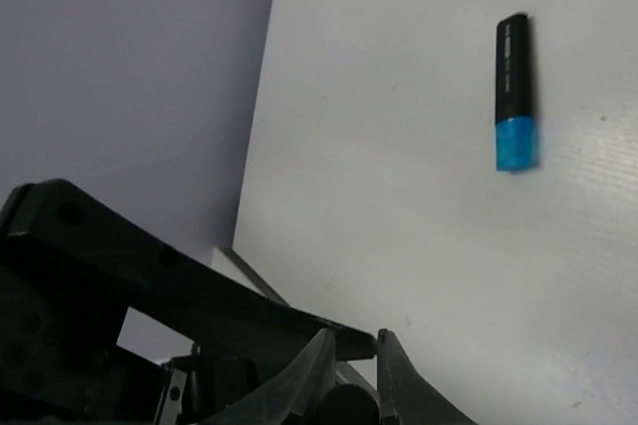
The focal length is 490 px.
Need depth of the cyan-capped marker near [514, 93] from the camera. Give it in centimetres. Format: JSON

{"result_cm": 32.3}

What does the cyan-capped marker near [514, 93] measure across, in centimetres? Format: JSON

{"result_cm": 2.5}

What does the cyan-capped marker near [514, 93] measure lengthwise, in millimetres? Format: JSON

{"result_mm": 105}

